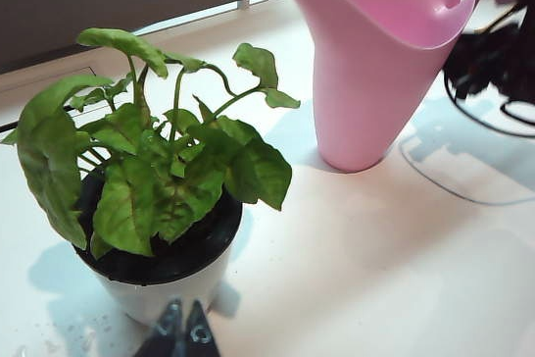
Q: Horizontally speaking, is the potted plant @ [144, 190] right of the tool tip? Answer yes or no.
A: No
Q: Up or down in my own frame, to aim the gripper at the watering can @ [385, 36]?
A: down
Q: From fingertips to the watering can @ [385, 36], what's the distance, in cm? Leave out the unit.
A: 34.7
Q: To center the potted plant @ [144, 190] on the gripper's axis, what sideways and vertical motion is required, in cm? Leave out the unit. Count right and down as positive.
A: -3.9, 6.5
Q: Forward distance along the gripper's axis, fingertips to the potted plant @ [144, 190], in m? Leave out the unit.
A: 0.136
